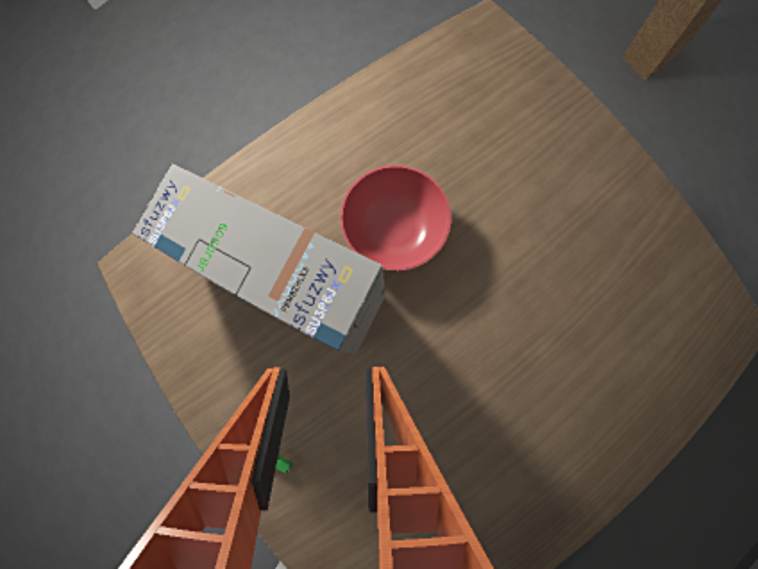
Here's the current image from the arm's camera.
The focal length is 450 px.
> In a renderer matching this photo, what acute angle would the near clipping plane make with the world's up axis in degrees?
80
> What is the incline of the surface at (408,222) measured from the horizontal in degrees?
2
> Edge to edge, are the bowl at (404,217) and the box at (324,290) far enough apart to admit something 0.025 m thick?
No
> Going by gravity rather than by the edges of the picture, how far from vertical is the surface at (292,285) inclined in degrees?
90
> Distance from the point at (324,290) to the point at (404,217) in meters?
0.223
